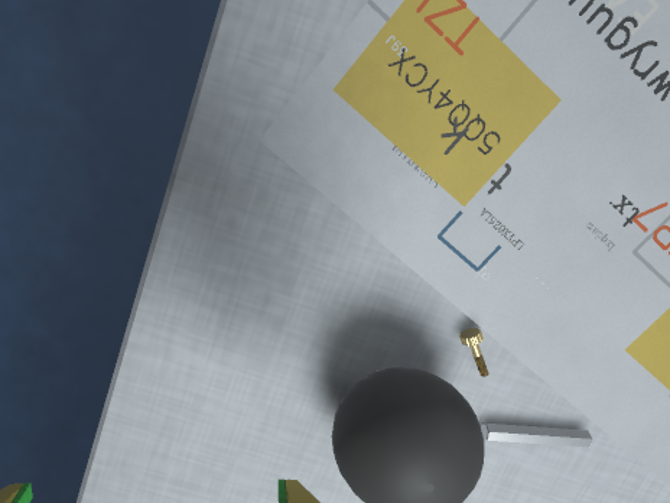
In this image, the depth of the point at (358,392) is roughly 6.1 in.
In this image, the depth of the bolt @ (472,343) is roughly 6.9 in.
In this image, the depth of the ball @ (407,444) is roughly 5.4 in.
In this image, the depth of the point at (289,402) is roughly 6.9 in.
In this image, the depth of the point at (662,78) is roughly 6.8 in.
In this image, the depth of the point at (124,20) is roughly 29.0 in.
